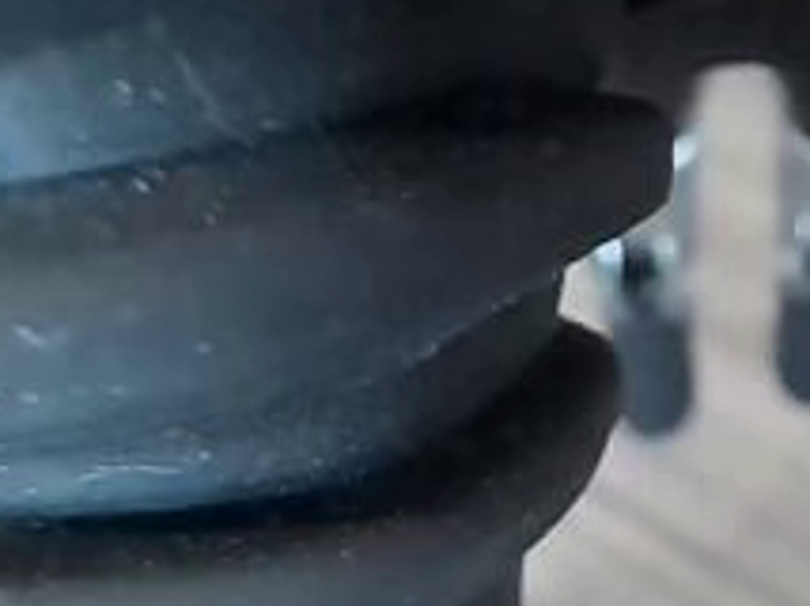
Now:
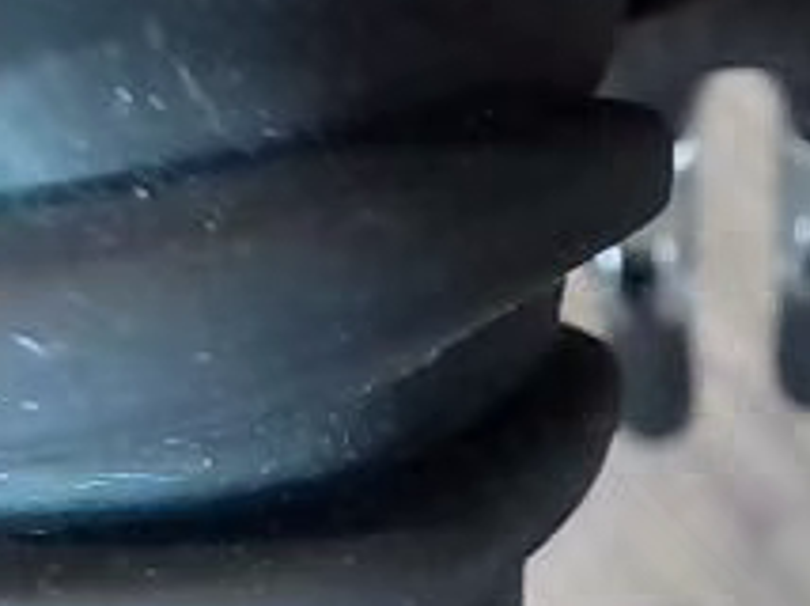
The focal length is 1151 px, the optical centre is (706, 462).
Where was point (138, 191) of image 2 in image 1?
on the gripper
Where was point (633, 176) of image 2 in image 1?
on the gripper
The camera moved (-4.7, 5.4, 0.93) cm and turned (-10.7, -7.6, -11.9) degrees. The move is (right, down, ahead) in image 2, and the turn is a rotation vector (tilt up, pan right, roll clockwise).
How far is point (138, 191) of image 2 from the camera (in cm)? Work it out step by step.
In image 1: it moves with the camera, so can't triangulate
Estimated depth ~ 5.5 cm
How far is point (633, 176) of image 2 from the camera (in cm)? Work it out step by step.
In image 1: it moves with the camera, so can't triangulate
Estimated depth ~ 7.1 cm
